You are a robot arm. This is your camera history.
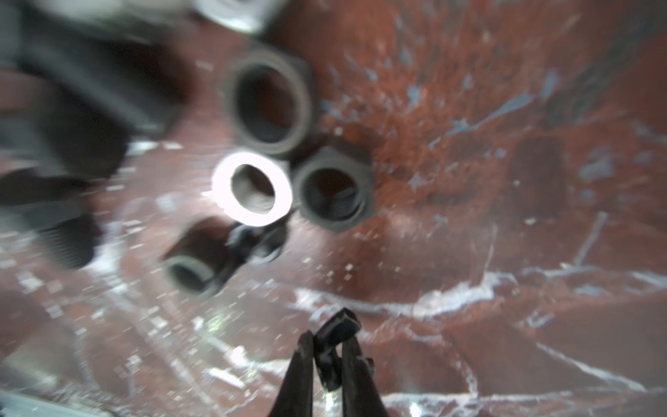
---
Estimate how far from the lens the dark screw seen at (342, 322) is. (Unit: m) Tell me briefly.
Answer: Roughly 0.087m from the viewpoint.
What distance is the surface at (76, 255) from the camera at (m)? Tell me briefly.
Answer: Approximately 0.102m.
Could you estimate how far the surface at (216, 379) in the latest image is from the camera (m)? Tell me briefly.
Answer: Roughly 0.172m.
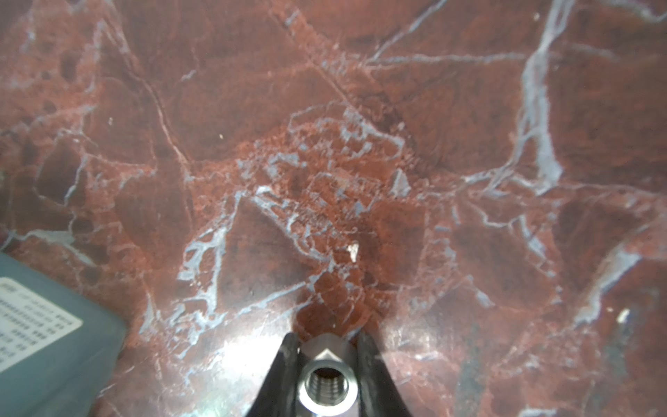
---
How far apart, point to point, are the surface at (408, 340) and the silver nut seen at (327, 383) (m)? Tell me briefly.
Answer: I get 0.036m.
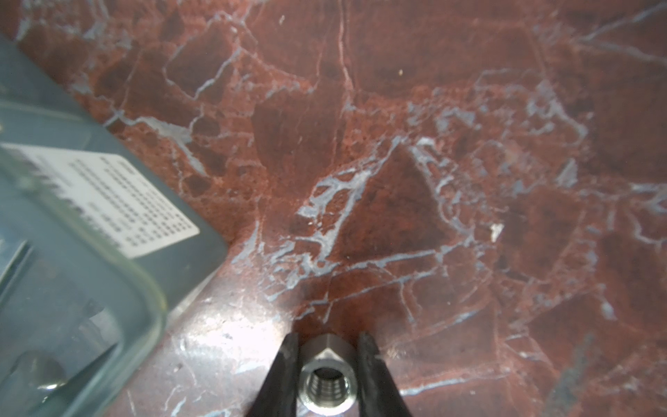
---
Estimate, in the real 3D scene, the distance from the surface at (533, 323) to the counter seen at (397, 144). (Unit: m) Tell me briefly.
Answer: About 0.085m, straight-line.
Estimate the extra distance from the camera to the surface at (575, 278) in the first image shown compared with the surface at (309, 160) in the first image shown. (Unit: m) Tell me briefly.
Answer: Approximately 0.020m.
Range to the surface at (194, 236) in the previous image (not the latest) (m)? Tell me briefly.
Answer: It's roughly 0.095m from the lens.
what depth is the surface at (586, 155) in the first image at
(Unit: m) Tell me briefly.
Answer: Somewhere near 0.064m.
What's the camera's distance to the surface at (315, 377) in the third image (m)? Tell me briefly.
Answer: 0.093m or so.
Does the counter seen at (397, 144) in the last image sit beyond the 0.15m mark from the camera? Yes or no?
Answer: no
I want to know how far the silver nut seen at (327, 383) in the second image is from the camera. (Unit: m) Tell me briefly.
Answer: 0.092m or so.
